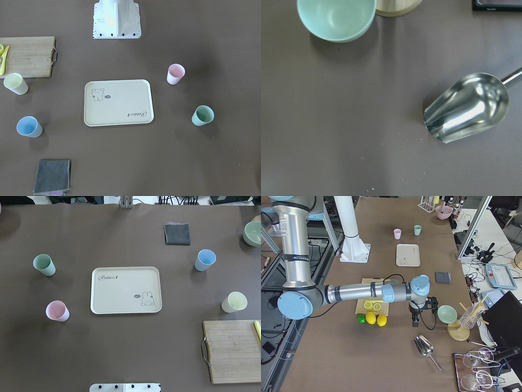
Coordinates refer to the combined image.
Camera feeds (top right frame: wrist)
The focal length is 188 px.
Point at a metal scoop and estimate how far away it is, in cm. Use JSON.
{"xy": [467, 107], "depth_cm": 33.3}
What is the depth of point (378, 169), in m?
0.359
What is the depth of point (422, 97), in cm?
36.2
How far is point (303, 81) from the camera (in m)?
0.370
